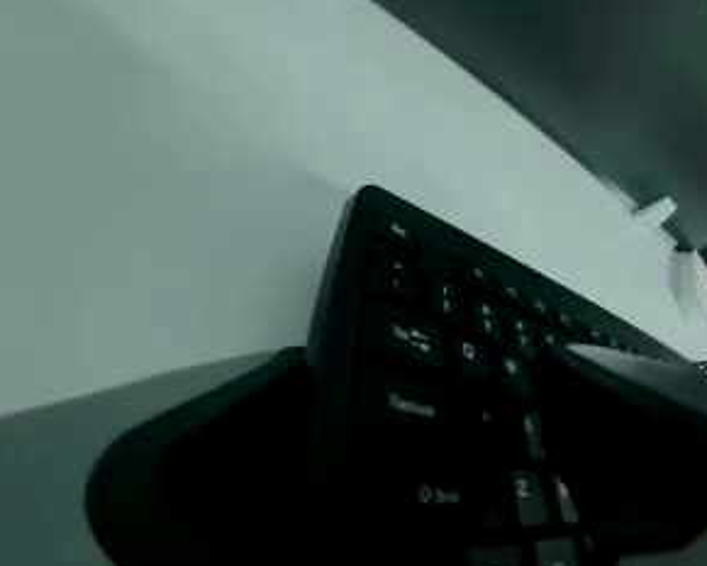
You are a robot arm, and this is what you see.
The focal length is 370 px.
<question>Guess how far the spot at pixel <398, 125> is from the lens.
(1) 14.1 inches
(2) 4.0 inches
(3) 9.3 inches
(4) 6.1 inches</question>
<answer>3</answer>
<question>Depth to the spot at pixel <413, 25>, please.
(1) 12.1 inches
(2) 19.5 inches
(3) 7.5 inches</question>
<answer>1</answer>
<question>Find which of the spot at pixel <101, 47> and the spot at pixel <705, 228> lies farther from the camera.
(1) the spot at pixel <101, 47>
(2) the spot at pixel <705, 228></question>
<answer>2</answer>
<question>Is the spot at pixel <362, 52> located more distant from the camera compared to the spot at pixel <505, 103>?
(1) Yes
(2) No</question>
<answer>2</answer>
